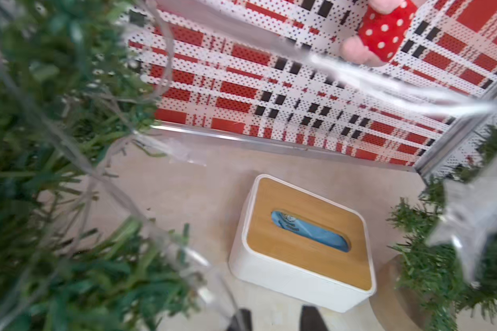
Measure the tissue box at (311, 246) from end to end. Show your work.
Actual size ~ 18.5 cm
Opposite edges: (239, 221), (373, 268)
Size in the image = sqrt((373 - 239)**2 + (268 - 221)**2) = 142 px
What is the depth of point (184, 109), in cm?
49.4
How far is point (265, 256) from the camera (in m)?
0.302
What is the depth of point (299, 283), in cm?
32.5
